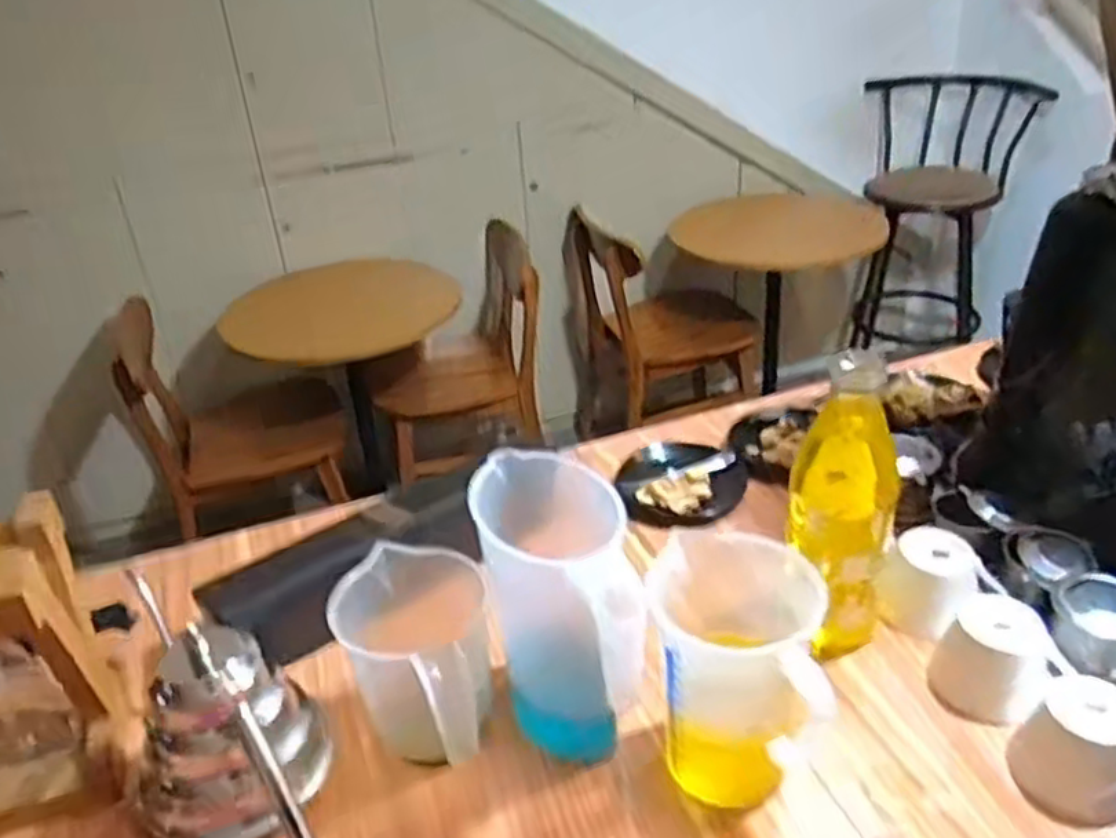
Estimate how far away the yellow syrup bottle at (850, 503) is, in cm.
74.0
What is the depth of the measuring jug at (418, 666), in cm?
69.5
